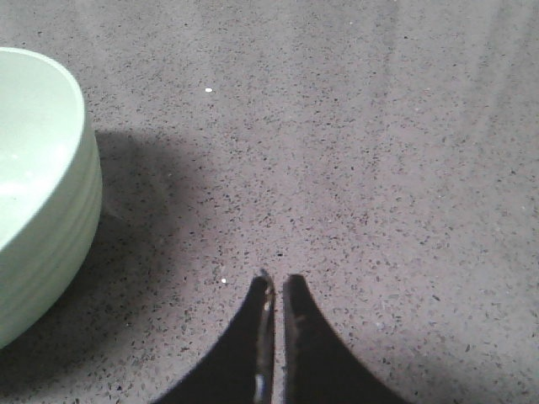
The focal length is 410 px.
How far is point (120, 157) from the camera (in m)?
0.320
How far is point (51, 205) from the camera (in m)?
0.168
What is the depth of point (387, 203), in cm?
26.9
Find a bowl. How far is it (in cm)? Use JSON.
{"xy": [51, 185], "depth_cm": 16.8}
